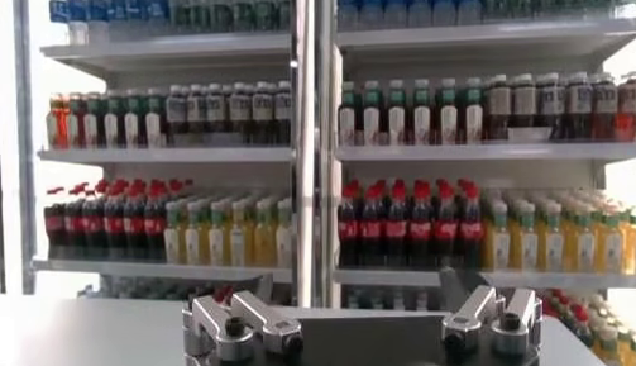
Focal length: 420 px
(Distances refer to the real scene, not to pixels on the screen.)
(1) Based on this photo, what's the distance between point (555, 324) and point (502, 52)?
Solution: Roughly 3.2 feet
(2) How far does point (79, 100) lie from the point of view of this shot?
Solution: Roughly 4.6 feet
(3) Camera distance of point (555, 324)?
Solution: Roughly 1.9 feet
(4) Point (96, 194) from point (79, 100), distance?
Solution: Roughly 1.0 feet
(5) What's the straight distance from point (125, 223) over to point (392, 24)?
Solution: Roughly 3.4 feet
(6) Depth check: which is nearer the camera, point (96, 194) or point (392, 24)?
Solution: Point (392, 24)
(7) Give me the depth of point (125, 223).
Solution: Roughly 4.4 feet
(8) How far does the camera sit from point (502, 52)?
Solution: Roughly 4.2 feet
